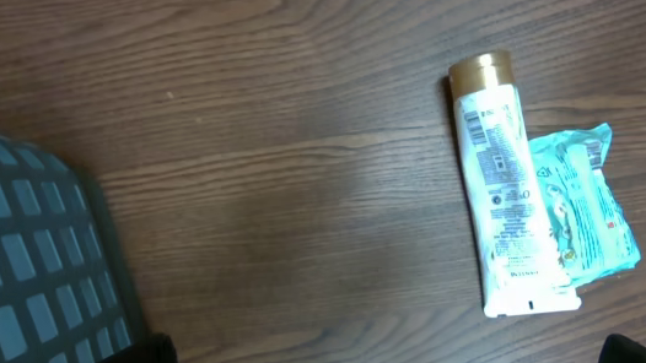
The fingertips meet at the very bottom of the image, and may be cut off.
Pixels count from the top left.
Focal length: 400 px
The distance from the fingertips to the teal packet at <592, 233> is 28.2 centimeters.
The lateral shift required before the jaws line up with the gold cap at <480, 72> is 7.4 centimeters to the right.
For the fingertips to be even with the gold cap at <480, 72>, the arm must advance 23.9 centimeters.
